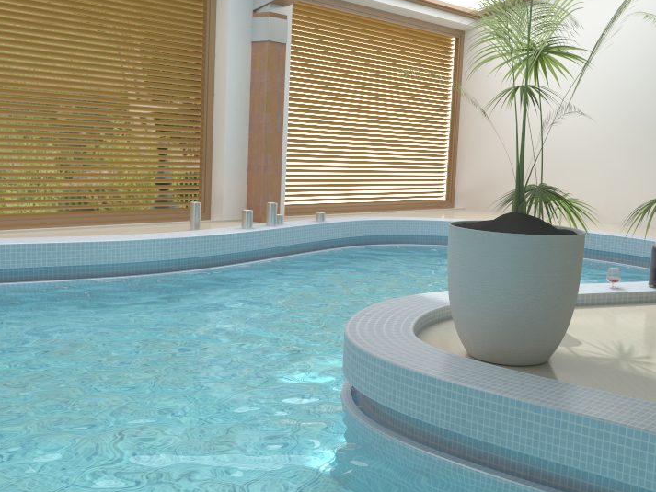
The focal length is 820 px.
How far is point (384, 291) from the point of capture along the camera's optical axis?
23.4 ft

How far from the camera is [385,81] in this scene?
12.6m

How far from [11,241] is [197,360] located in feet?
9.62

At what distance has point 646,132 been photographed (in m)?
11.7

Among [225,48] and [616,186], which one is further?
[616,186]

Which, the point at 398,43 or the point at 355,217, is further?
the point at 398,43

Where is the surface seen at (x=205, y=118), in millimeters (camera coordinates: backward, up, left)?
(-9898, 1543, 1472)

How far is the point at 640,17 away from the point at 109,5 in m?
7.44

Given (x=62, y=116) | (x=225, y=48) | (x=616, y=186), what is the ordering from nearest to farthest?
(x=62, y=116)
(x=225, y=48)
(x=616, y=186)

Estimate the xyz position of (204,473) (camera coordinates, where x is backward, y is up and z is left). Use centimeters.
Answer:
(-313, -86, 47)

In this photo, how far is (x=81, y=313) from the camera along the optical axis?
581cm

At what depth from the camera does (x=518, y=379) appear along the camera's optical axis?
3.34 metres

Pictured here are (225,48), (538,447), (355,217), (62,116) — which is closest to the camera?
(538,447)

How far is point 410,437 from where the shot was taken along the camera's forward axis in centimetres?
359

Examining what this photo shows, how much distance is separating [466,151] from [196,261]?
7.11 m

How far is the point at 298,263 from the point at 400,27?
5814 mm

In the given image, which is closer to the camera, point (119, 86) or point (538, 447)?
point (538, 447)

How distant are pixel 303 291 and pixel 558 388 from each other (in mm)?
3909

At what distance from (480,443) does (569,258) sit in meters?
0.97

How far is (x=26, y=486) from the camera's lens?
117 inches

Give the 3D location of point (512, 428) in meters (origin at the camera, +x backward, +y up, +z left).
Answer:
(-3.10, -0.70, -0.71)

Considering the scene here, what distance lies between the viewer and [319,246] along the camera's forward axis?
9.73m

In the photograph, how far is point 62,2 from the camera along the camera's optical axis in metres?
8.67
